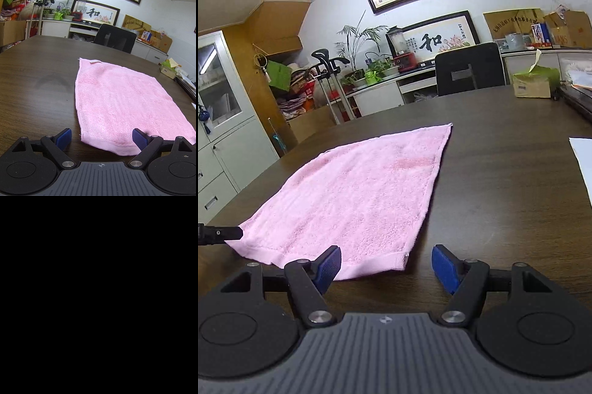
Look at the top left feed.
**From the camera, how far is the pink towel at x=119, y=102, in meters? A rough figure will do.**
0.23 m from the camera.

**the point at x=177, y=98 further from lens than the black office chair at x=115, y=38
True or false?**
false

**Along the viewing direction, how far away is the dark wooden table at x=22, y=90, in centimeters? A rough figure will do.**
Roughly 19 cm from the viewpoint.

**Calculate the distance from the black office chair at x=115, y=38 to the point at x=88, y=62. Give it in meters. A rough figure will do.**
Straight line: 1.00 m.

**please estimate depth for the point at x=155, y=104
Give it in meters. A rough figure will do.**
0.28 m, roughly.

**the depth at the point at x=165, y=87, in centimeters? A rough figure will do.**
Roughly 42 cm.

